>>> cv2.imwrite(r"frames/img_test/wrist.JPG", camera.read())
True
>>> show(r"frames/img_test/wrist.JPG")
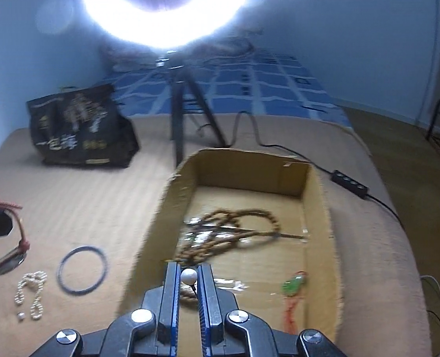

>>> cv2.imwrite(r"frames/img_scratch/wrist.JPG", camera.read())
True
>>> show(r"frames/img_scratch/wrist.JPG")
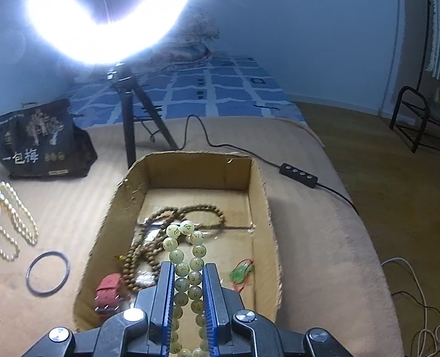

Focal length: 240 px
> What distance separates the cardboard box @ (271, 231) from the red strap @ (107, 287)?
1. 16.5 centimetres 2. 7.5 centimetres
1.
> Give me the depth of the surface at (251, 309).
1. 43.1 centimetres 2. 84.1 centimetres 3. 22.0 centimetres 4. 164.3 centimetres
3.
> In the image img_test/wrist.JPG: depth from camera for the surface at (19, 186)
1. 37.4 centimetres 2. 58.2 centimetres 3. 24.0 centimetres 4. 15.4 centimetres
1.
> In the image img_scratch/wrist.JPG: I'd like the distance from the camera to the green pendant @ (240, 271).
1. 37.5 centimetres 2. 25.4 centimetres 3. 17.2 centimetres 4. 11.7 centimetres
2.
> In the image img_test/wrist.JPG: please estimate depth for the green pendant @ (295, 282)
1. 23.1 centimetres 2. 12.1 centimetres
1.
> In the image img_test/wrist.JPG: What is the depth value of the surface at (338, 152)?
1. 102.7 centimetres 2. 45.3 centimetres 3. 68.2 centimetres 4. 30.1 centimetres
2.
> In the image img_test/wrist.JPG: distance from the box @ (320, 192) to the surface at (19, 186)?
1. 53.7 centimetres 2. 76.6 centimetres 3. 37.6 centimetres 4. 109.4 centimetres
1.
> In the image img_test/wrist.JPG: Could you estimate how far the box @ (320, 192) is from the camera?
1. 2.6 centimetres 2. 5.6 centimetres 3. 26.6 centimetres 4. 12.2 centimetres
3.
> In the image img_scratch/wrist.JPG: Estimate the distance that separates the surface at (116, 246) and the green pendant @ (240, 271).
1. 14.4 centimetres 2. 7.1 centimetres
1.
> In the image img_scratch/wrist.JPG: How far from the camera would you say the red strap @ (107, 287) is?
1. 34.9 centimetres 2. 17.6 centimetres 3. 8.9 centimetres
2.
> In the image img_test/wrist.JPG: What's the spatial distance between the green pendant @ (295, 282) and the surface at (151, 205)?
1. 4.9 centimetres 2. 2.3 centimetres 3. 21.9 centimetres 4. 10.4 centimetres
3.
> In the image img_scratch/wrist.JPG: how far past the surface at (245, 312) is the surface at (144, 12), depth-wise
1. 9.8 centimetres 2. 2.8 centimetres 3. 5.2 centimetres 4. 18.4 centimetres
4.
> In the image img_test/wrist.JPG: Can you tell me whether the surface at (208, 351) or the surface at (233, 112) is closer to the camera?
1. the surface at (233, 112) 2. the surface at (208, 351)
2.
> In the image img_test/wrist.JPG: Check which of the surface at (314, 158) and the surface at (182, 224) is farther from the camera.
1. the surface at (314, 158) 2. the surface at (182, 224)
1.
